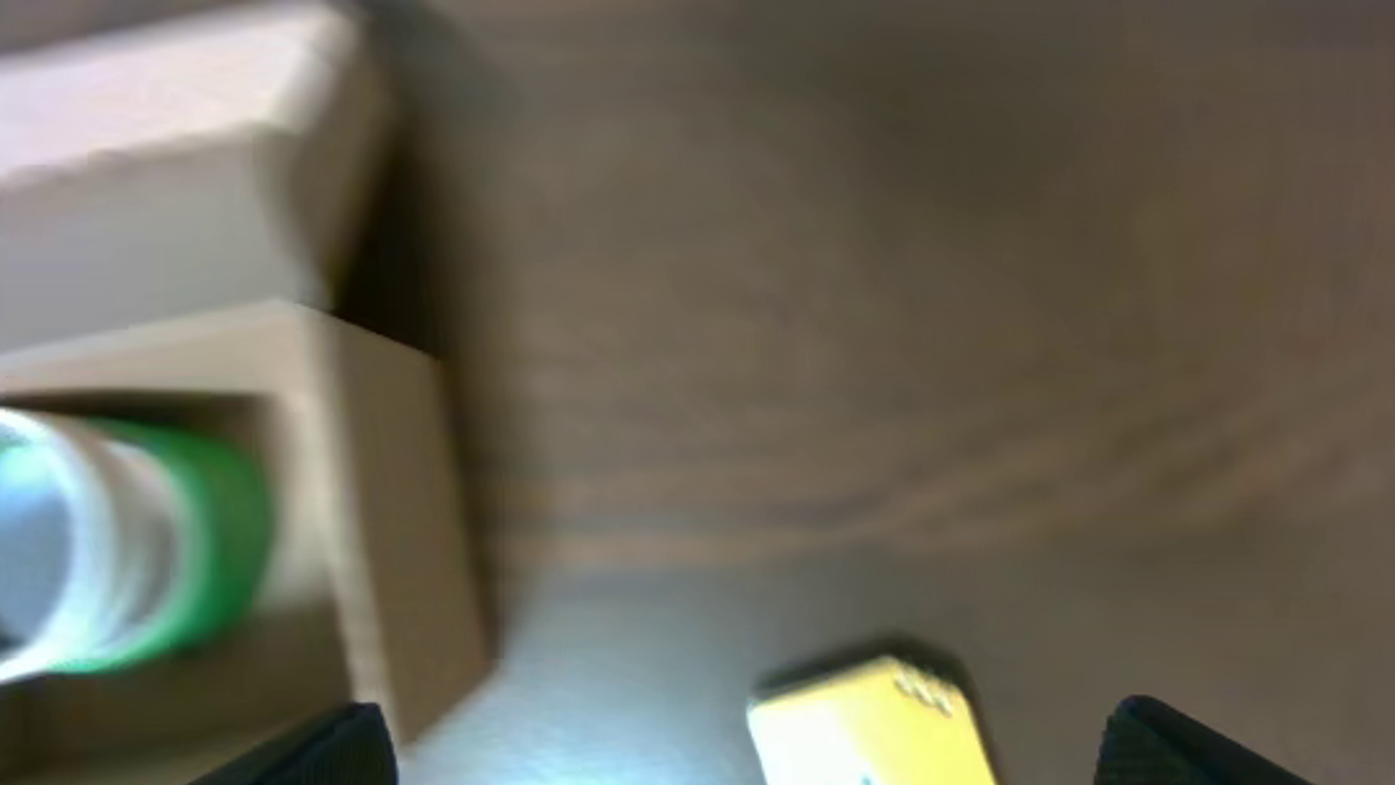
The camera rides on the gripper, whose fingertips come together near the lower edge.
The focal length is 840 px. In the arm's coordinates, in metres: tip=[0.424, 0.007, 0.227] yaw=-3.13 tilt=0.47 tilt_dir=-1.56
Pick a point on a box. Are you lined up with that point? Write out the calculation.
Box: at (63, 747)
Going straight down, the gripper lands at: (743, 575)
Gap right in the picture ~ -0.274 m
Gap up in the picture ~ -0.071 m
Picture right, in the arm's axes = (cos(yaw), sin(yaw)) = (cos(-3.13), sin(-3.13)) = (-1.000, -0.012)
Picture up, in the arm's axes = (-sin(yaw), cos(yaw)) = (0.012, -1.000)
Move = gap right * picture right + gap up * picture up = -0.274 * (-1.000, -0.012) + (-0.071) * (0.012, -1.000) = (0.273, 0.074) m
Goal = tip + move = (0.424, 0.007) + (0.273, 0.074) = (0.697, 0.081) m
Distance to move = sqrt(0.273**2 + 0.074**2) = 0.283 m
Lined up (within 0.02 m)? 0.283 >= 0.02, so no
